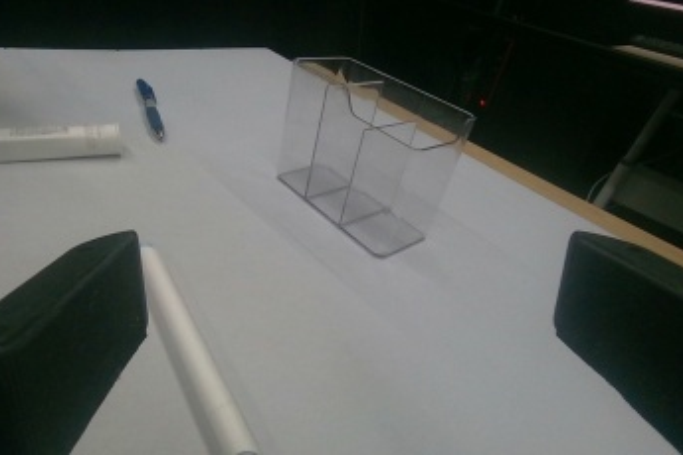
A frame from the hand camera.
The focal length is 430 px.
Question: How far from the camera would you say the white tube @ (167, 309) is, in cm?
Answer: Close to 22.6 cm.

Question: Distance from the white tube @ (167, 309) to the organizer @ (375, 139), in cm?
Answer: Best guess: 15.9 cm.

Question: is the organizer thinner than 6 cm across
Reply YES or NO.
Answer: NO

